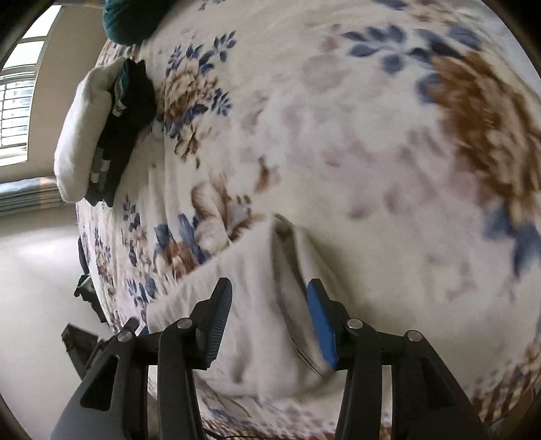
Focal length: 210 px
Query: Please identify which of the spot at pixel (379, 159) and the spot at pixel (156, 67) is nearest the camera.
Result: the spot at pixel (379, 159)
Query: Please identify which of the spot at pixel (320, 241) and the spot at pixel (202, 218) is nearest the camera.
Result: the spot at pixel (320, 241)
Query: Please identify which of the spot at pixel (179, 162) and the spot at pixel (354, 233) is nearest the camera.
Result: the spot at pixel (354, 233)
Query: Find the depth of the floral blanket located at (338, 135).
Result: ~153 mm
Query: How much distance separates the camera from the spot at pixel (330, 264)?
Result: ~166 mm
